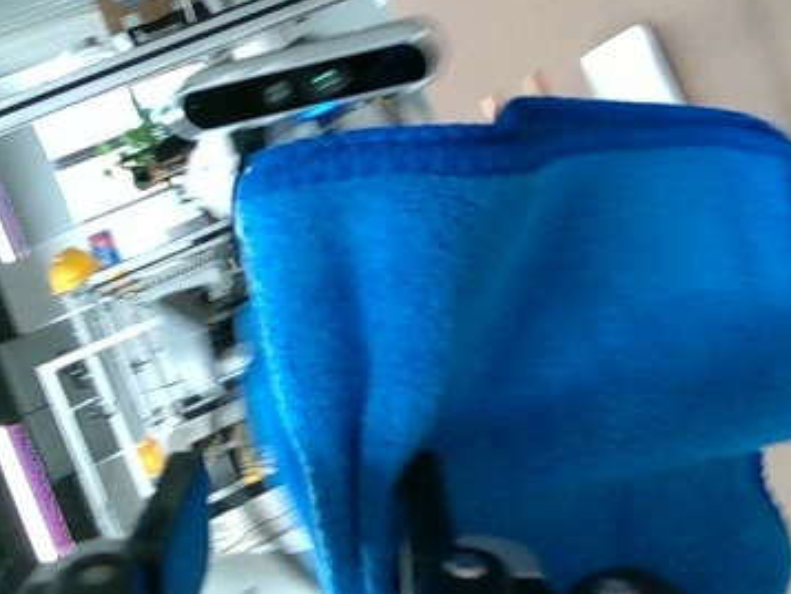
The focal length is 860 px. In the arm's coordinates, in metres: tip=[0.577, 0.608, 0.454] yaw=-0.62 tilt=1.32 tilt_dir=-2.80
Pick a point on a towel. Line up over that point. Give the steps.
Towel: pixel (572, 318)
Where the gripper would land: (299, 497)
Gap right in the picture ≈ -0.005 m, after correcting for the viewing angle (in raw pixels, the point is right of the landing spot)
Gap up in the picture ≈ 0.016 m
Picture right, in the arm's axes = (cos(yaw), sin(yaw)) = (cos(-0.62), sin(-0.62)) = (0.814, -0.581)
Picture up, in the arm's axes = (-sin(yaw), cos(yaw)) = (0.581, 0.814)
Move = gap right × picture right + gap up × picture up = -0.005 × (0.814, -0.581) + 0.016 × (0.581, 0.814) = (0.005, 0.016) m
New position = tip + move = (0.577, 0.608) + (0.005, 0.016) = (0.582, 0.624) m
Distance to move = √(0.005² + 0.016²) = 0.017 m
Lined up before moving (within 0.02 m)? 0.017 < 0.02, so yes
